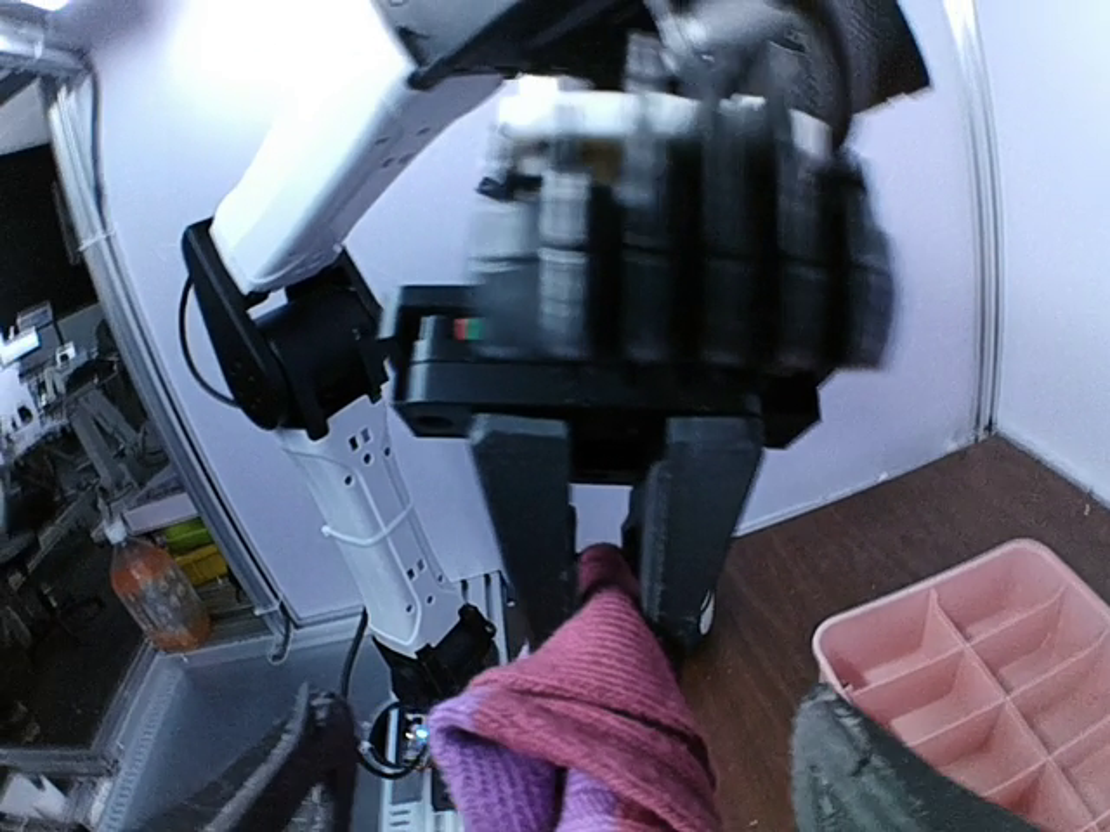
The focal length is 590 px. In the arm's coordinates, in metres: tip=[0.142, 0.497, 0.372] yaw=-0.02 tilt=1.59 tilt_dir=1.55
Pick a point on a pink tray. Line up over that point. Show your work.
Pink tray: pixel (980, 666)
Where the gripper would land: (572, 726)
Gap right in the image ~ 0.247 m
Gap up in the image ~ 0.171 m
Image right, in the arm's axes = (cos(yaw), sin(yaw)) = (cos(-0.02), sin(-0.02)) = (1.000, -0.020)
Image up, in the arm's axes = (-sin(yaw), cos(yaw)) = (0.020, 1.000)
Move = gap right * image right + gap up * image up = 0.247 * (1.000, -0.020) + 0.171 * (0.020, 1.000) = (0.250, 0.166) m
Goal = tip + move = (0.142, 0.497) + (0.250, 0.166) = (0.392, 0.663) m
Distance to move = sqrt(0.250**2 + 0.166**2) = 0.300 m
Lined up already (within 0.02 m)? 0.300 >= 0.02, so no
